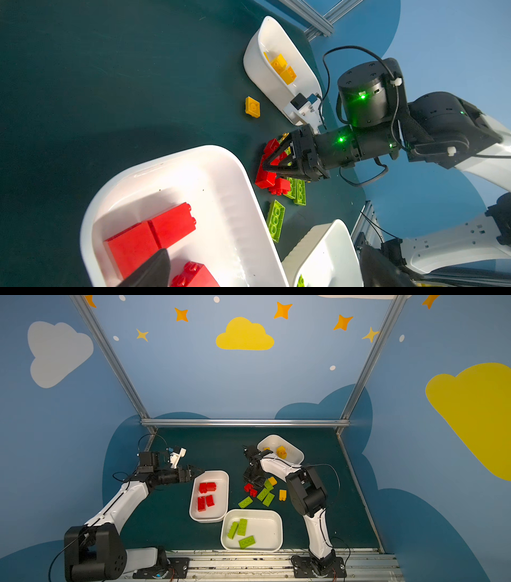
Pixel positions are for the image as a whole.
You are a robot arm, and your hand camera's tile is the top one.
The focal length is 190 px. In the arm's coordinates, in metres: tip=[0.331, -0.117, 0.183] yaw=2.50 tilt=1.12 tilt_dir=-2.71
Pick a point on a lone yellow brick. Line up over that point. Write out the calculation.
Lone yellow brick: at (252, 107)
Where the gripper would land: (151, 247)
Offset right in the image ≈ 0.125 m
Offset up in the image ≈ 0.225 m
Image right, in the arm's axes = (cos(yaw), sin(yaw)) = (cos(2.50), sin(2.50)) = (-0.801, 0.598)
Image up, in the arm's axes = (-sin(yaw), cos(yaw)) = (-0.598, -0.801)
Move = offset right × image right + offset up × image up = 0.125 × (-0.801, 0.598) + 0.225 × (-0.598, -0.801) = (-0.235, -0.105) m
Goal = tip + move = (0.331, -0.117) + (-0.235, -0.105) = (0.096, -0.222) m
Length of the move = √((-0.235)² + (-0.105)²) = 0.257 m
Lined up to begin with (within 0.02 m)? 0.257 ≥ 0.02, so no
